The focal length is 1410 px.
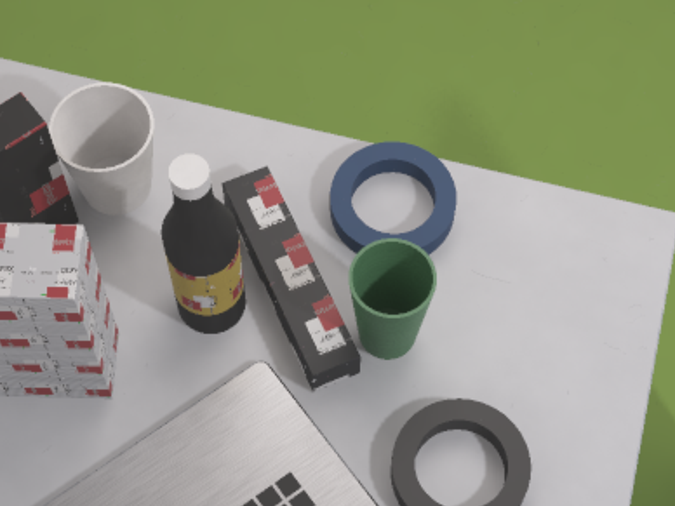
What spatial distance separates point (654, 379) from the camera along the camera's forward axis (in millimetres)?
1905

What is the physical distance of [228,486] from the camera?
115.3 centimetres

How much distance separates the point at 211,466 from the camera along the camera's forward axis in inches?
45.67

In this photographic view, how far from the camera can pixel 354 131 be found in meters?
2.077

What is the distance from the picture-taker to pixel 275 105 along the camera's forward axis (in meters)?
2.096

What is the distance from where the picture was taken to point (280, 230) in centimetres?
123.0

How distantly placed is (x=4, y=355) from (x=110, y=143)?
9.96 inches

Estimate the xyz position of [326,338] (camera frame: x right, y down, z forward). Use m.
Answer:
(-0.010, 0.071, 1.185)

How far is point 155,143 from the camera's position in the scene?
1312mm

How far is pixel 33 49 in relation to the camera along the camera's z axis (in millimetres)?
2138

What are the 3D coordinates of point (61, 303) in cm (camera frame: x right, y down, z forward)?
(-20.0, 3.7, 102.4)

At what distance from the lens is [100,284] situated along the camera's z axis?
1.123 metres

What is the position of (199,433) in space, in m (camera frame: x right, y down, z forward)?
(-0.115, 0.150, 1.173)
